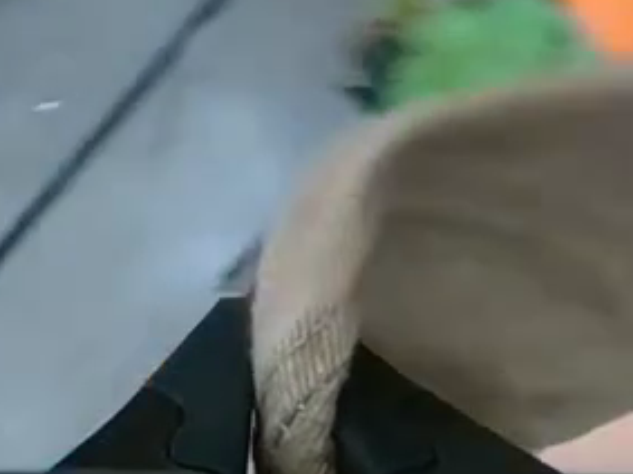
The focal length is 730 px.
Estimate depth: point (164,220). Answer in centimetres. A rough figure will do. 175
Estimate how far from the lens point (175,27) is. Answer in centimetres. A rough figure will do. 211
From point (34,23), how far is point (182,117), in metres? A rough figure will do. 0.86
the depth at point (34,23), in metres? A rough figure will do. 2.36
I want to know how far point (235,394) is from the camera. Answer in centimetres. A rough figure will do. 7
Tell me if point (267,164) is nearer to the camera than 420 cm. Yes.
